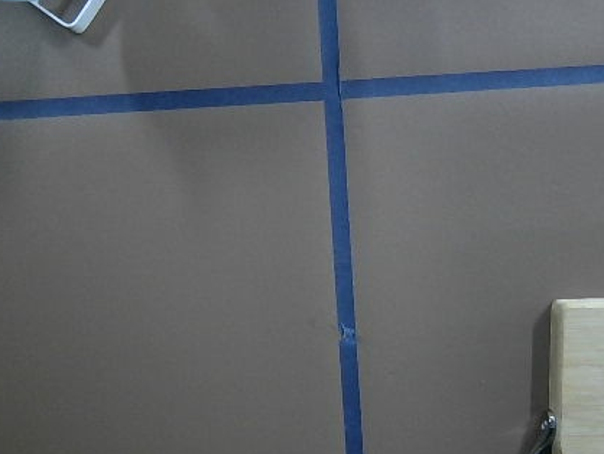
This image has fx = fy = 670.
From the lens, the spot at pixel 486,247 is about 14.7 inches away.
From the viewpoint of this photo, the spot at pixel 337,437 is 14.9 inches away.
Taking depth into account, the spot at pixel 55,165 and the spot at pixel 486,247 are 9.6 inches apart.
